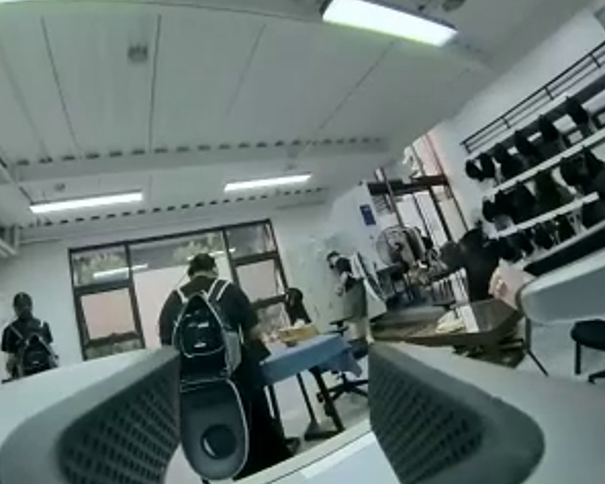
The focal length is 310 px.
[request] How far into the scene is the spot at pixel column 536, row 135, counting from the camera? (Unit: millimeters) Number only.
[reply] 2503
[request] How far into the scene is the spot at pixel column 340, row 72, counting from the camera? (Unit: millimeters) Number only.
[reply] 2670
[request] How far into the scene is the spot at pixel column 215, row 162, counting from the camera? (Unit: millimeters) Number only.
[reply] 3318
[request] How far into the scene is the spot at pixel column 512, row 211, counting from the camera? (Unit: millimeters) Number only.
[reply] 2810
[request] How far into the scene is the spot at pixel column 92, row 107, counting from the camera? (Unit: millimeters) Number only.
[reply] 2018
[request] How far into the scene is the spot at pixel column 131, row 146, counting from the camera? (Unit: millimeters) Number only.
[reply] 2727
